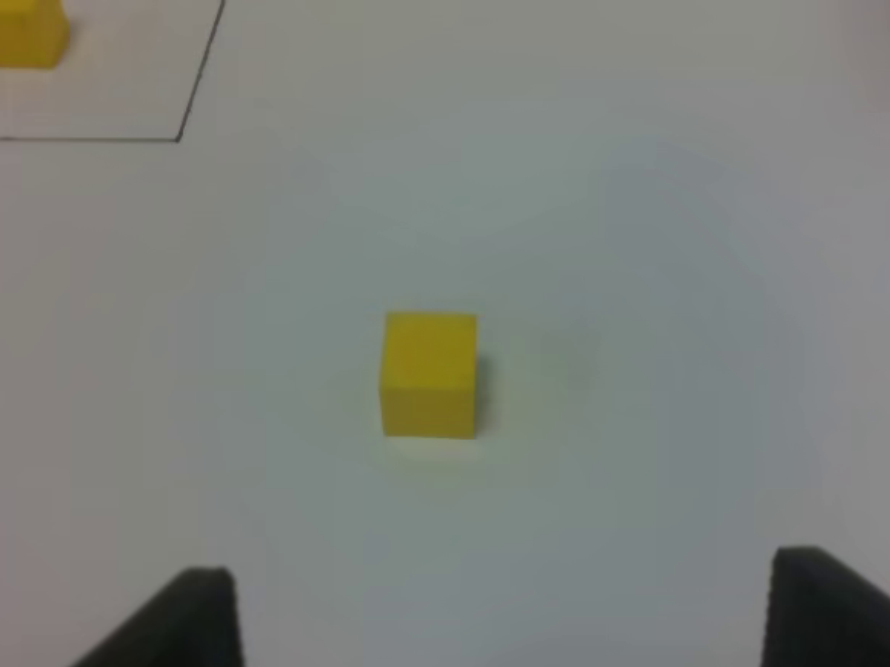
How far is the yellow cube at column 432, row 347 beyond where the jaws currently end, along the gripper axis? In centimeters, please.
26.5 cm.

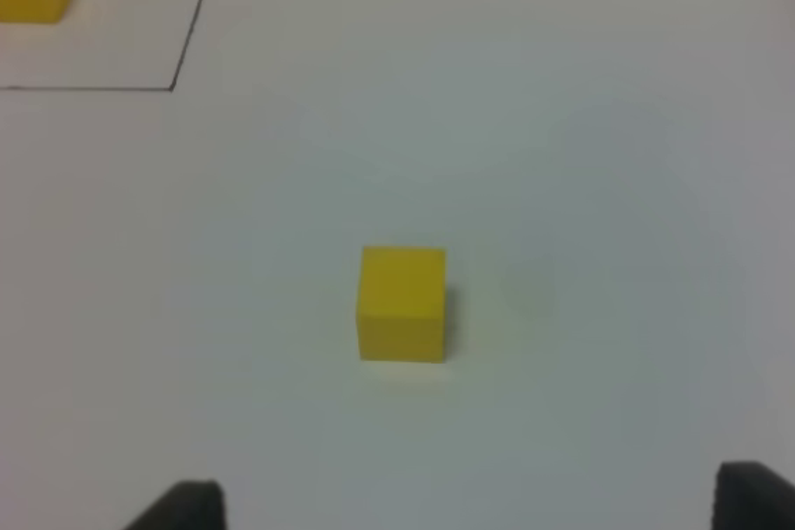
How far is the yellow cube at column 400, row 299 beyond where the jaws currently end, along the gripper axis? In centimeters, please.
25.5 cm.

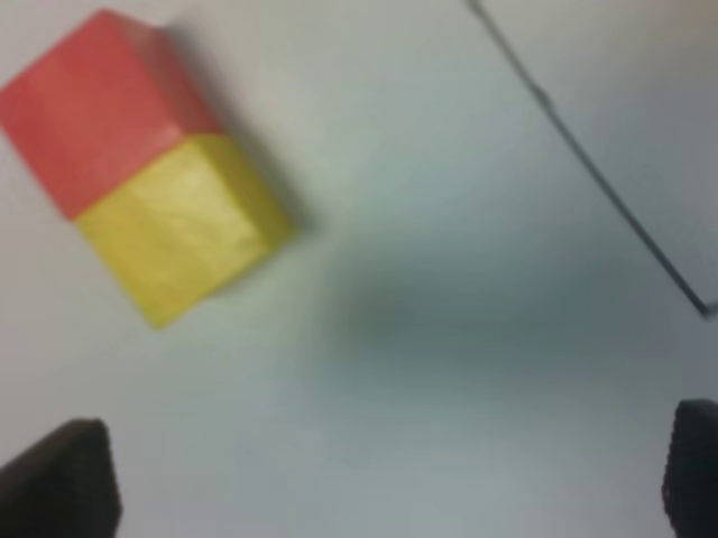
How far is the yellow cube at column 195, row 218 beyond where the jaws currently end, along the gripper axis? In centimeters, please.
6.9 cm.

